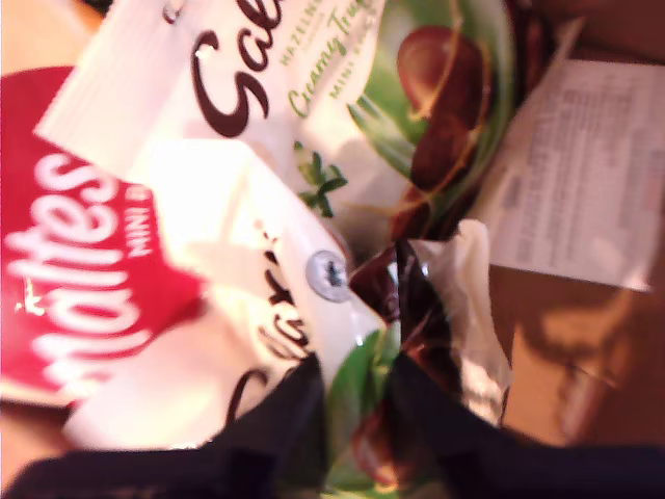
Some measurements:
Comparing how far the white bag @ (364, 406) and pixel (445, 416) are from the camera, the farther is the white bag @ (364, 406).
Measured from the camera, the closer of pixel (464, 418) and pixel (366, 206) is pixel (464, 418).
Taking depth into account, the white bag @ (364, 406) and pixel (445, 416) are 0.026 m apart.
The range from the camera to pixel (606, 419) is 0.163 m.
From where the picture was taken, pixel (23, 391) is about 0.138 m away.
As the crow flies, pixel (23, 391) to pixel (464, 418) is 0.126 m.
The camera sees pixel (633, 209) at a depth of 0.167 m.
